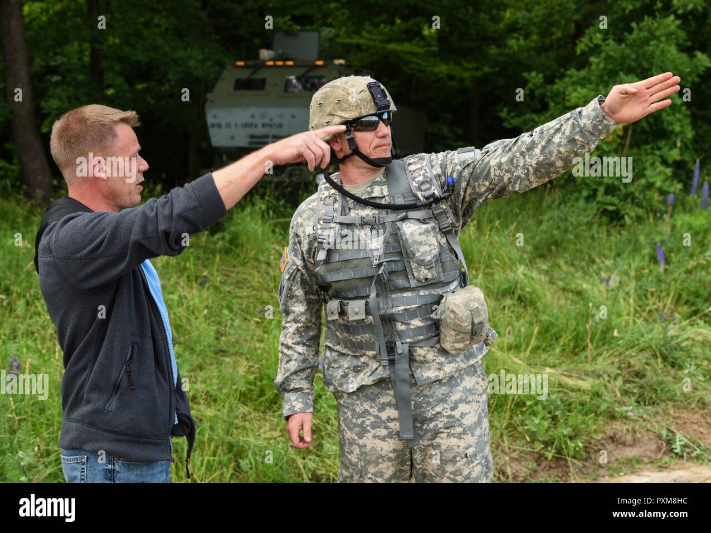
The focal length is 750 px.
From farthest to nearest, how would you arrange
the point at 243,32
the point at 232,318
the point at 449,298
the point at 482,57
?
1. the point at 243,32
2. the point at 482,57
3. the point at 232,318
4. the point at 449,298

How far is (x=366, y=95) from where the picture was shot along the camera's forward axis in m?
2.77

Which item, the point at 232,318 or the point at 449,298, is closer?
the point at 449,298

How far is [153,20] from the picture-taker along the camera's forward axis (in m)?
12.3

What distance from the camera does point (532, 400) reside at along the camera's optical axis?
14.9ft

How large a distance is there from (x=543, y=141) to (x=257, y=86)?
350 inches

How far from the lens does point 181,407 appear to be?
8.25ft

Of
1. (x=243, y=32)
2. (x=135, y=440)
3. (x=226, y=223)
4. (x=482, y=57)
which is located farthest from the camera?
(x=243, y=32)

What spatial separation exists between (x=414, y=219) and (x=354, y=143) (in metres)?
0.36

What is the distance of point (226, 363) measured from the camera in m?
5.05

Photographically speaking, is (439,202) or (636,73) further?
(636,73)

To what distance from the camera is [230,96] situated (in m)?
10.9

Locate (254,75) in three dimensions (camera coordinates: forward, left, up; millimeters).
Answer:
(11035, 1495, 2825)

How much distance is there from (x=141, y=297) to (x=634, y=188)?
6445 mm

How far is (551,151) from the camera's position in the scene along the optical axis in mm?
2572

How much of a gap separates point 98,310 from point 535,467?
9.45 feet

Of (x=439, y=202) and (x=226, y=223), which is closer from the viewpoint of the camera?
(x=439, y=202)

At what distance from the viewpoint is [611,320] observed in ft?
17.0

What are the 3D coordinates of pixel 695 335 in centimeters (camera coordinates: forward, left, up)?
(514, -234, -47)

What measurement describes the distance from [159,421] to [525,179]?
4.84 feet

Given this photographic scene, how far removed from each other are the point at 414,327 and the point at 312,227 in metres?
0.54

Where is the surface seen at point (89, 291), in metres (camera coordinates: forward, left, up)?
(2.15, 0.77, -0.07)

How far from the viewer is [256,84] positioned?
432 inches
